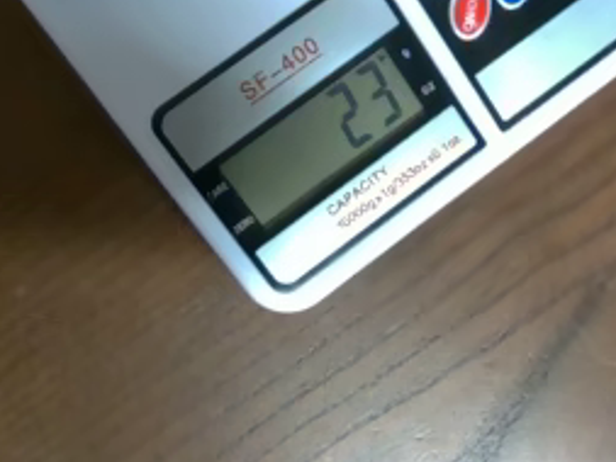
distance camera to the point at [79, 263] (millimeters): 215
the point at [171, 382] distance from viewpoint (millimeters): 217
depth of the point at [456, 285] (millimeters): 224
